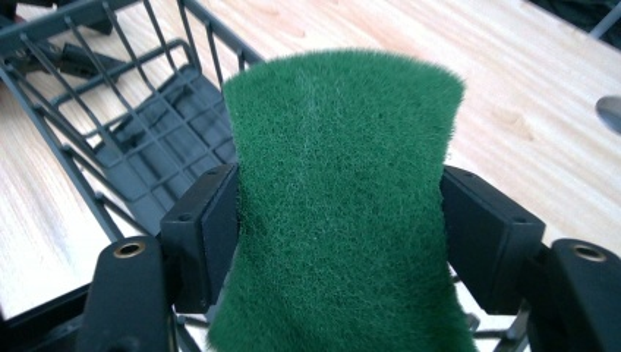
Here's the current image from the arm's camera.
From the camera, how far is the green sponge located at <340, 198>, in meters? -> 0.086
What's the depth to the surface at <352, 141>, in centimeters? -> 8.9
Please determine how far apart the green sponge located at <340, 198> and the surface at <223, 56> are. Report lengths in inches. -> 9.6
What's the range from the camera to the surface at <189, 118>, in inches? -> 8.0
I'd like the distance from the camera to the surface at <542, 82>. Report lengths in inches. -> 11.7
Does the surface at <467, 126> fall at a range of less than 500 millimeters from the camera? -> Yep
